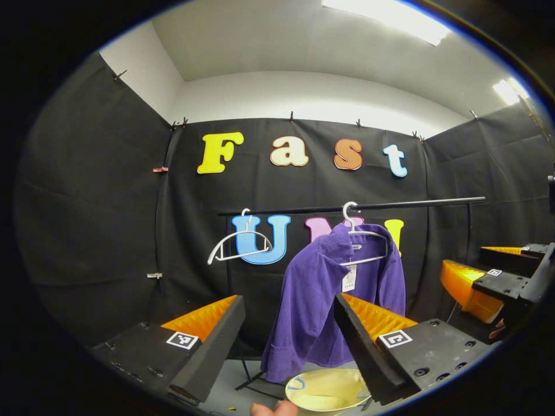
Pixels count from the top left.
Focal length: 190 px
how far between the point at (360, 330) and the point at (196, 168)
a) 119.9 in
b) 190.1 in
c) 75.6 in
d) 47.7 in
d) 47.7 in
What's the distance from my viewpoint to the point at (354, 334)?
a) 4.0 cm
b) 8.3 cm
b) 8.3 cm
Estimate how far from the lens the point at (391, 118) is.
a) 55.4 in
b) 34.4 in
a) 55.4 in
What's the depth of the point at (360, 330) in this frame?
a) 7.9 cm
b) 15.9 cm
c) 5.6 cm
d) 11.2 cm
a) 7.9 cm
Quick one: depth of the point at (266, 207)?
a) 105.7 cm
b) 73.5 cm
a) 105.7 cm
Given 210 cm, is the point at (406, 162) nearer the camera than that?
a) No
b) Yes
b) Yes
